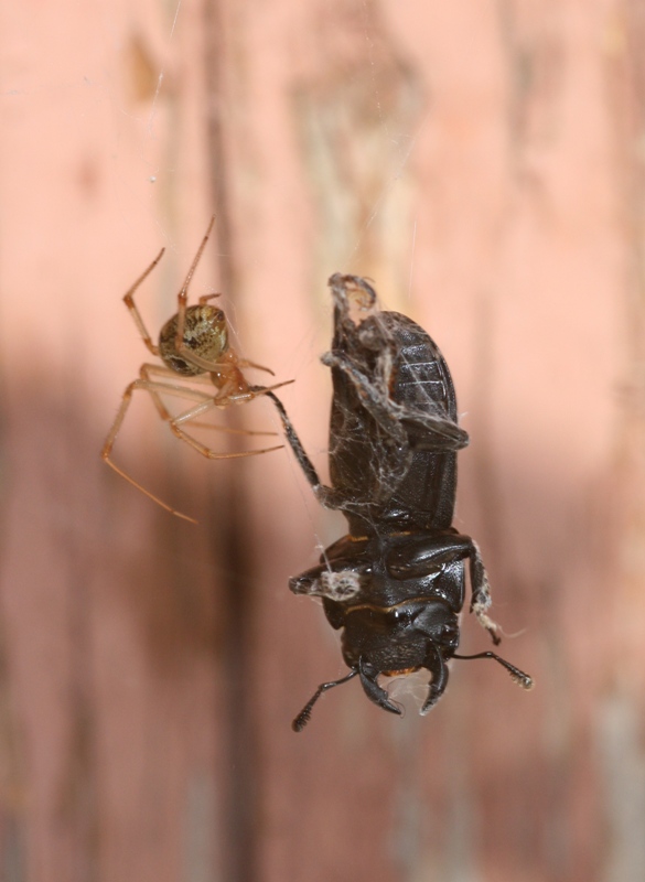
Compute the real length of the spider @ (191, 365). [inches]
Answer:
0.6
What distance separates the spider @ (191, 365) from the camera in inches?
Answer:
2.5
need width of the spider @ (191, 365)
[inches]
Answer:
0.3
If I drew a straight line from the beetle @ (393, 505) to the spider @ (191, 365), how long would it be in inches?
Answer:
0.6
